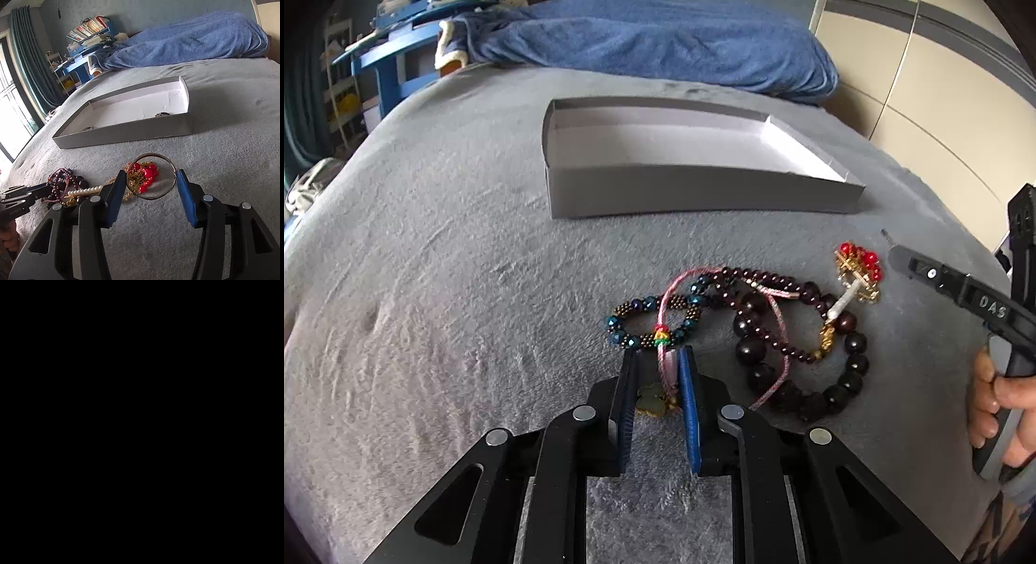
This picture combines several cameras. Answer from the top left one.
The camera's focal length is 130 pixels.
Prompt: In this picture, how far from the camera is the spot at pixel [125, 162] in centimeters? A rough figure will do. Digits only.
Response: 18

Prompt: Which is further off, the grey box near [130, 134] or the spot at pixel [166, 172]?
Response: grey box near [130, 134]

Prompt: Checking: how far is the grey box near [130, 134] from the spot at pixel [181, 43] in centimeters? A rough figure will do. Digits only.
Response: 82

